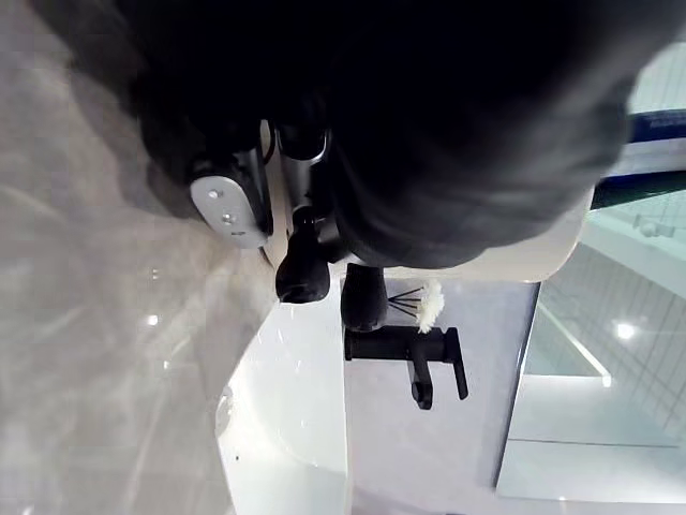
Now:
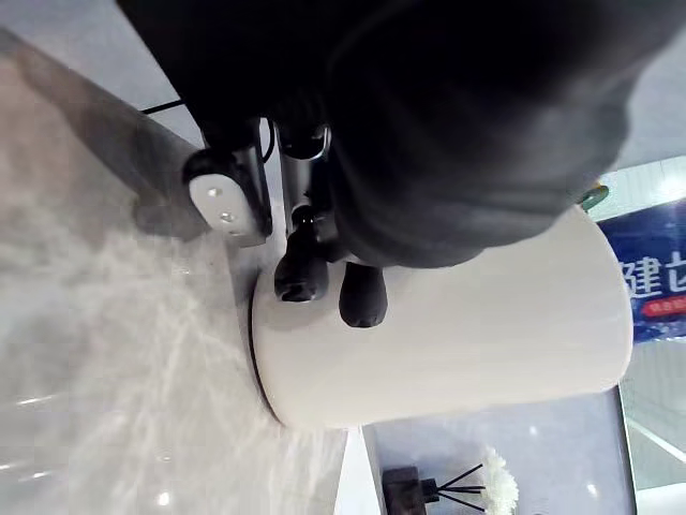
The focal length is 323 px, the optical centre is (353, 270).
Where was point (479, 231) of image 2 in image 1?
on the gripper
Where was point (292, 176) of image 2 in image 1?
on the gripper
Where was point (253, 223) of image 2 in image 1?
on the gripper
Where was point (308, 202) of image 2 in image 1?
on the gripper
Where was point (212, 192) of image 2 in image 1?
on the gripper
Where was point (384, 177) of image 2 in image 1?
on the gripper
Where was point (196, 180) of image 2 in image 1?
on the gripper
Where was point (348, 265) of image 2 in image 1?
on the gripper
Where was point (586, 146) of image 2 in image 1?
on the gripper
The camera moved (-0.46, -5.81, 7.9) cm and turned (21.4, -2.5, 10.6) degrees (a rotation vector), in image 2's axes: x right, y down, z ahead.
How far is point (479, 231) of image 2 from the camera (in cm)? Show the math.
Match in image 1: it moves with the camera, so can't triangulate
Depth ≈ 7.4 cm
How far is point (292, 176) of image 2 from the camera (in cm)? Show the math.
Match in image 1: it moves with the camera, so can't triangulate
Depth ≈ 11.0 cm
